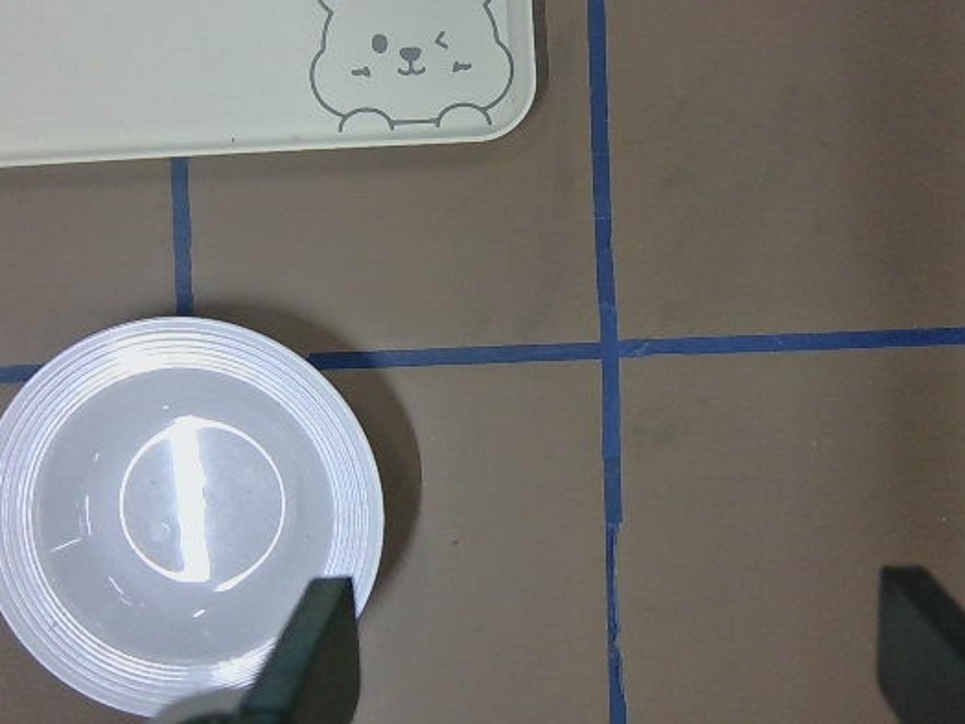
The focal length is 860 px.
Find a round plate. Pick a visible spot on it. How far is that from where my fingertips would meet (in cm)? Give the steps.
Where the fingertips would meet: pixel (611, 590), depth ≈ 16.0 cm
Round plate: pixel (179, 470), depth ≈ 49.1 cm
Forward = object depth - fingertip depth = 49.1 - 16.0 = 33.1 cm
Right of the fingertips ≈ -22.3 cm
Down from the fingertips ≈ 5.1 cm
Distance = sqrt(forward^2 + right^2 + down^2) = sqrt(33.1^2 + (-22.3)^2 + 5.1^2) = 40.2 cm
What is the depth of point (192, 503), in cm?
49.3
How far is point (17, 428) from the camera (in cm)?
46.4
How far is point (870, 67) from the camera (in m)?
0.496
